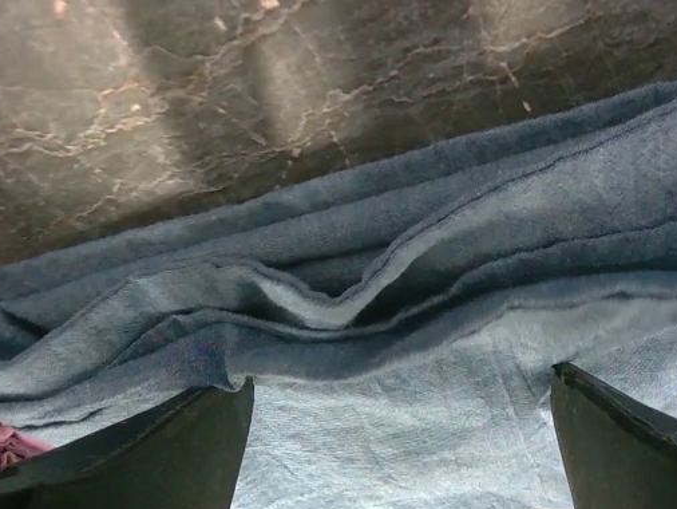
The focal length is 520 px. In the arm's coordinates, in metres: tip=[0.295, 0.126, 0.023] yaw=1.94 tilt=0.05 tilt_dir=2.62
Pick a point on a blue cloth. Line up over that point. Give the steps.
Blue cloth: pixel (640, 237)
Spot straight below the gripper: (400, 382)
Error right in the image ≈ 0.051 m
Error up in the image ≈ 0.052 m
Image right, in the arm's axes = (cos(yaw), sin(yaw)) = (cos(1.94), sin(1.94)) = (-0.361, 0.933)
Image up, in the arm's axes = (-sin(yaw), cos(yaw)) = (-0.933, -0.361)
Move = error right × image right + error up × image up = 0.051 × (-0.361, 0.933) + 0.052 × (-0.933, -0.361) = (-0.067, 0.029) m
Goal = tip + move = (0.295, 0.126) + (-0.067, 0.029) = (0.228, 0.155) m
Length of the move = √((-0.067)² + 0.029²) = 0.073 m
Lined up already (within 0.02 m)? 0.073 ≥ 0.02, so no
